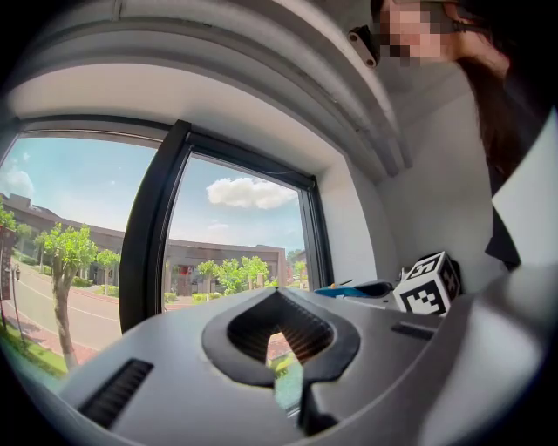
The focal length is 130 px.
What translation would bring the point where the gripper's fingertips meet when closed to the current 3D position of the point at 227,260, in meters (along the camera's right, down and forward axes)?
(-0.216, 0.106, 0.406)

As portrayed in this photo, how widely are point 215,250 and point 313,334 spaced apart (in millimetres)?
517

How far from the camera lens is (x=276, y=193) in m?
0.770

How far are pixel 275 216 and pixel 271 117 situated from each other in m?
0.500

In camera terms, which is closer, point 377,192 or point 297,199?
point 297,199

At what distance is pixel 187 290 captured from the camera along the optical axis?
39.4cm

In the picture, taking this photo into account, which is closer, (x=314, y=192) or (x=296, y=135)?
(x=296, y=135)

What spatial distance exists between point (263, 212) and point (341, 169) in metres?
0.573

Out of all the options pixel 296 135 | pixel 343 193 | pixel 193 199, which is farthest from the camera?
pixel 343 193

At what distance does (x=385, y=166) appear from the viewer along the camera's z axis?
3.439 feet

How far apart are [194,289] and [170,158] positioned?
1.686 feet

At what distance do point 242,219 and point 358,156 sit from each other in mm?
1113

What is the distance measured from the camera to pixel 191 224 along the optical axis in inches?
18.40

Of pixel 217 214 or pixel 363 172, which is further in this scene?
pixel 363 172

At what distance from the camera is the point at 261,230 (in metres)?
0.653

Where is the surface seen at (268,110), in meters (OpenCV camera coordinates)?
(-0.038, -0.494, 0.466)

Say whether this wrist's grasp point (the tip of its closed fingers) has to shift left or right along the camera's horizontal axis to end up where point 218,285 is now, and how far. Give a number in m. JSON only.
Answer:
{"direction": "left", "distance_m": 0.241}

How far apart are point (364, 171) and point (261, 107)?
1185 millimetres

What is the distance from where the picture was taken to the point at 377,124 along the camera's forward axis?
64.7cm

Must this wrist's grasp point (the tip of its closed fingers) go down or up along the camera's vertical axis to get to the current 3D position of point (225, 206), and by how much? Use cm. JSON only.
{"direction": "up", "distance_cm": 12.6}

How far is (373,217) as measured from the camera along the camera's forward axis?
0.743 m

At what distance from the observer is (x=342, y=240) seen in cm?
71.0

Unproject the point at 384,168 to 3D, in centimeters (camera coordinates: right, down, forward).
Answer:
(112.5, -56.7, 107.4)

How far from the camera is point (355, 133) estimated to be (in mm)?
762

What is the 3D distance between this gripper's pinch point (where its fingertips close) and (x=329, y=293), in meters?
0.202

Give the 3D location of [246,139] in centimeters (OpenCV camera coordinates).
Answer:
(-16.1, -44.0, 61.3)

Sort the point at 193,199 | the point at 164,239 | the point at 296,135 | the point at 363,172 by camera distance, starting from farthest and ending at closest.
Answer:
the point at 363,172 > the point at 296,135 > the point at 193,199 > the point at 164,239
